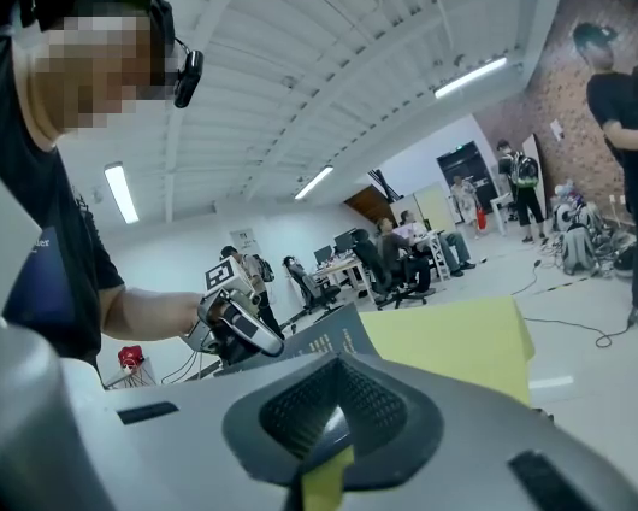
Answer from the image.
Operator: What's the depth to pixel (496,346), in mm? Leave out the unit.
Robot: 213
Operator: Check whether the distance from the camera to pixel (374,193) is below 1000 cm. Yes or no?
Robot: yes
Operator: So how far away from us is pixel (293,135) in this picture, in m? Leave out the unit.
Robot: 2.359
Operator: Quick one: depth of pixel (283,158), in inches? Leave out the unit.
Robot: 125.5
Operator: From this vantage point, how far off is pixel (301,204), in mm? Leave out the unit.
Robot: 4921
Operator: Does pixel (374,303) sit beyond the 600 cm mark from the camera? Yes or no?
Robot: no
